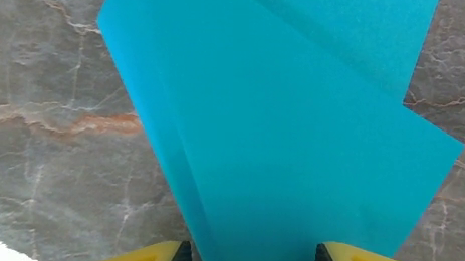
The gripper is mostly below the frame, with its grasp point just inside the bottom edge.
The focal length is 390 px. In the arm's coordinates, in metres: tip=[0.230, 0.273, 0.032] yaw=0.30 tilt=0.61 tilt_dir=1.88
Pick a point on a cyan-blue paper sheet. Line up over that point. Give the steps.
Cyan-blue paper sheet: pixel (290, 148)
Where the gripper would land: (254, 253)
Error right in the image ≈ 0.009 m
Error up in the image ≈ 0.026 m
Image right, in the arm's axes = (cos(yaw), sin(yaw)) = (cos(0.30), sin(0.30)) = (0.955, 0.296)
Image up, in the arm's axes = (-sin(yaw), cos(yaw)) = (-0.296, 0.955)
Move = error right · image right + error up · image up = 0.009 · (0.955, 0.296) + 0.026 · (-0.296, 0.955) = (0.001, 0.027) m
New position = tip + move = (0.230, 0.273) + (0.001, 0.027) = (0.231, 0.300) m
Distance to move = √(0.001² + 0.027²) = 0.027 m
Already lined up (within 0.02 m)? 0.027 ≥ 0.02, so no
